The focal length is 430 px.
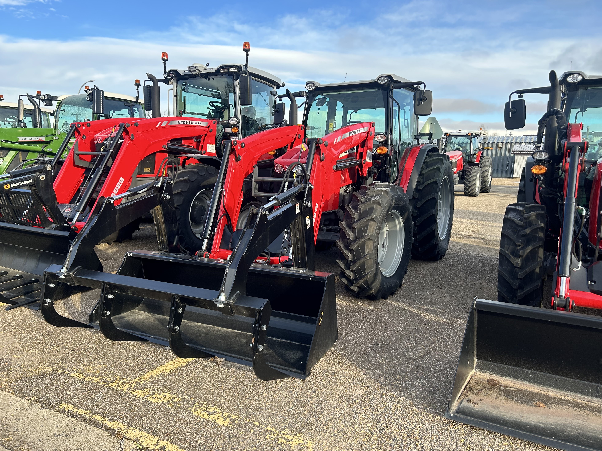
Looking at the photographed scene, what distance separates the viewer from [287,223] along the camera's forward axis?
132 inches

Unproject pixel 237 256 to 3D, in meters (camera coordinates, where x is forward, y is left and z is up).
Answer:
(2.74, 0.40, -0.20)

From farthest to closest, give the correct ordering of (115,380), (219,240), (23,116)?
1. (23,116)
2. (219,240)
3. (115,380)

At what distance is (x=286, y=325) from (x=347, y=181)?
2234mm

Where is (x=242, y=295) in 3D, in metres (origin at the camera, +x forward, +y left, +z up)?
(2.67, 0.36, -0.43)

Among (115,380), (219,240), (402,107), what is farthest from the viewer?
(402,107)

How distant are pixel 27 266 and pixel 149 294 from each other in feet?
9.03

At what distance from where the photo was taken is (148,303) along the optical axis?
12.5 feet

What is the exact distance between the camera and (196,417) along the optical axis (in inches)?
103

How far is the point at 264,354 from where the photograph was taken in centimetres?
290

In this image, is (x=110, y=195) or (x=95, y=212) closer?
(x=95, y=212)

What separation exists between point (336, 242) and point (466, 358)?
183 centimetres

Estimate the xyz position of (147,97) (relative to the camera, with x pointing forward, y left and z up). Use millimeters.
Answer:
(7054, 2488, 2078)

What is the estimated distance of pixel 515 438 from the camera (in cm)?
240

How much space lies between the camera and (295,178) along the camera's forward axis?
4.10m

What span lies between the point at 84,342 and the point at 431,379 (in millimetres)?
2763

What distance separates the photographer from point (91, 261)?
341 cm

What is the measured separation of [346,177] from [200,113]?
123 inches

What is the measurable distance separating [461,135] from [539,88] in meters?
14.0

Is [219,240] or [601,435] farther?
[219,240]

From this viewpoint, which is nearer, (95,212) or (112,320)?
(112,320)

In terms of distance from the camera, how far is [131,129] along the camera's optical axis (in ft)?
17.9

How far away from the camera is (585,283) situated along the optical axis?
2.89 meters
